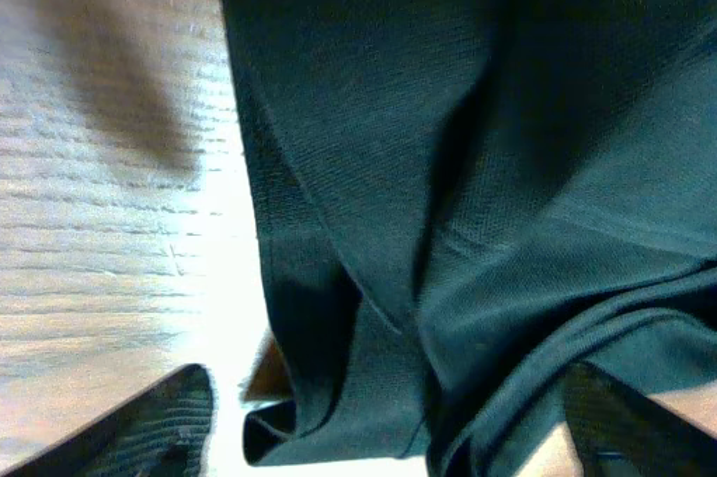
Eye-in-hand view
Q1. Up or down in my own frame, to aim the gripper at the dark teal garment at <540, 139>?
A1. up

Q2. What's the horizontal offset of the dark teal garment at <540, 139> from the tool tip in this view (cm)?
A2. right 4

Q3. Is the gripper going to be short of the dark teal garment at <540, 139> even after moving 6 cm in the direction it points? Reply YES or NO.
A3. NO.

